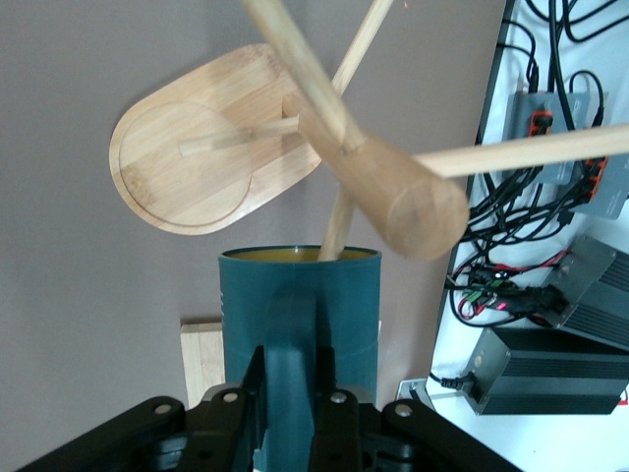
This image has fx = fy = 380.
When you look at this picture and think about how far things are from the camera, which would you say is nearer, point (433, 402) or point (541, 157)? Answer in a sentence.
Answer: In the comparison between point (433, 402) and point (541, 157), the closer to the camera is point (541, 157).
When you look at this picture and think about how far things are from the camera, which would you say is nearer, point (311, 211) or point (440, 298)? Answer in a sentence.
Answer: In the comparison between point (311, 211) and point (440, 298), the closer to the camera is point (311, 211).
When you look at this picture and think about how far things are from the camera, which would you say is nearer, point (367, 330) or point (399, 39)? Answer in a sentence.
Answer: In the comparison between point (367, 330) and point (399, 39), the closer to the camera is point (367, 330).
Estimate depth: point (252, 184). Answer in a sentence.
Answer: From where the picture was taken, point (252, 184) is about 37.6 centimeters away.
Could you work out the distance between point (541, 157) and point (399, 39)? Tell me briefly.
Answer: Straight-line distance, point (541, 157) to point (399, 39): 26.9 centimeters.
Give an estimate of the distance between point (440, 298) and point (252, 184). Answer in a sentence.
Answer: The estimated distance from point (252, 184) to point (440, 298) is 28.5 centimeters.
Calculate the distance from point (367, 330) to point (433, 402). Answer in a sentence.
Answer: The real-world distance between point (367, 330) and point (433, 402) is approximately 50.6 centimeters.
